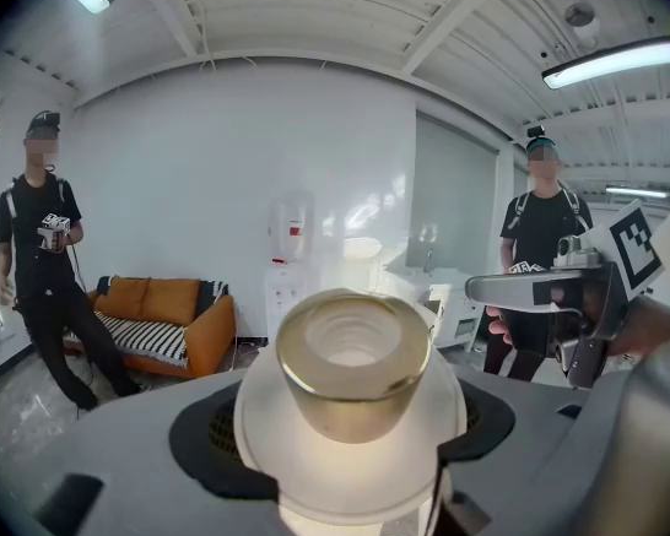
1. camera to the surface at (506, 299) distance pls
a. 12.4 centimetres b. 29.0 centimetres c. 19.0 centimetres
a. 12.4 centimetres
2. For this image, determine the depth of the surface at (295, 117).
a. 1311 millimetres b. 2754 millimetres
a. 1311 millimetres
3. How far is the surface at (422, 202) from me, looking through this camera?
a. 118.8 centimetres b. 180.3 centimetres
b. 180.3 centimetres
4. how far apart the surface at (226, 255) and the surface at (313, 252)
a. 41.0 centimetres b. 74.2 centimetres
b. 74.2 centimetres
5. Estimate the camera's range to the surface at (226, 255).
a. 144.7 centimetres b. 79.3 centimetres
a. 144.7 centimetres
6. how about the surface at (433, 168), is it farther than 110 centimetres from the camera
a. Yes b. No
a. Yes
